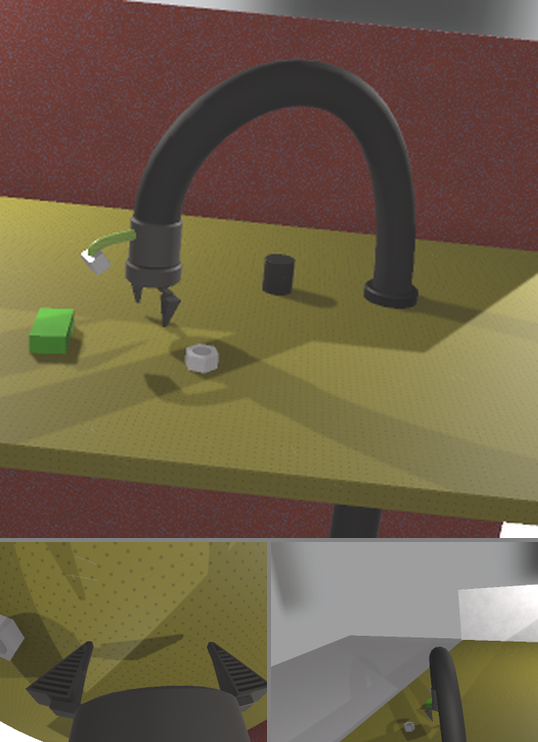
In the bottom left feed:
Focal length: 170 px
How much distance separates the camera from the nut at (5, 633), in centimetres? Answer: The depth is 11.4 centimetres.
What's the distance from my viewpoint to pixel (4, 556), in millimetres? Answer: 85 millimetres from the camera.
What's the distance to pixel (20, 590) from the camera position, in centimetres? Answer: Roughly 10.5 centimetres from the viewpoint.
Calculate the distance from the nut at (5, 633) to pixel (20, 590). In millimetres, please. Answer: Just about 41 millimetres.
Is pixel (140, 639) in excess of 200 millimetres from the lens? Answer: No
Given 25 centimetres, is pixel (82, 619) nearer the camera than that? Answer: Yes
